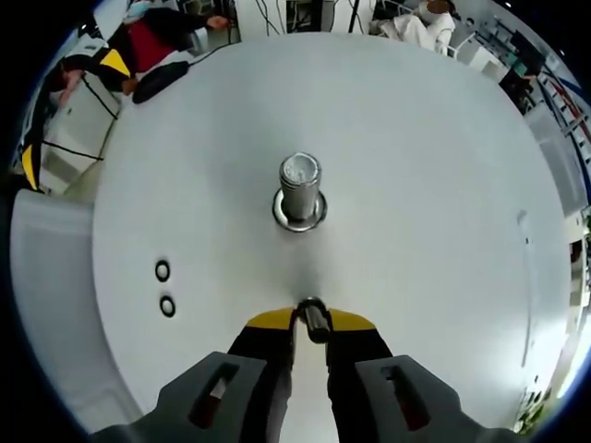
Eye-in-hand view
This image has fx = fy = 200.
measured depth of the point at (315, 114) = 172mm.
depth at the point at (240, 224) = 144mm.
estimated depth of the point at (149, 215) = 144mm.
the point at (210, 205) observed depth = 147mm.
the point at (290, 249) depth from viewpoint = 140mm.
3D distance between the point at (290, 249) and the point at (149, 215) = 139mm.
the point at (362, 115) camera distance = 174mm.
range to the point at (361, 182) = 154mm.
